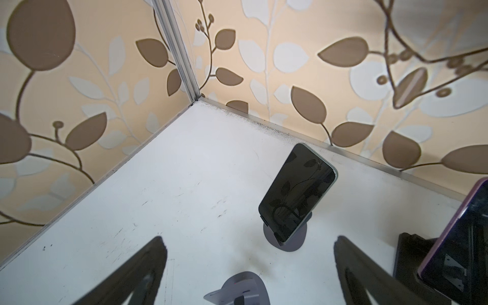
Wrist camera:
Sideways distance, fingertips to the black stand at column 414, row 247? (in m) Right by 0.29m
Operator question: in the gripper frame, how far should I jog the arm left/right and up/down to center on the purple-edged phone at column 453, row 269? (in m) Right by 0.25m, down by 0.13m
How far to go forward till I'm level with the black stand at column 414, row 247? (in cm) 13cm
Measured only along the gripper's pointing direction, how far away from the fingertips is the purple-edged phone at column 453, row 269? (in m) 0.06m
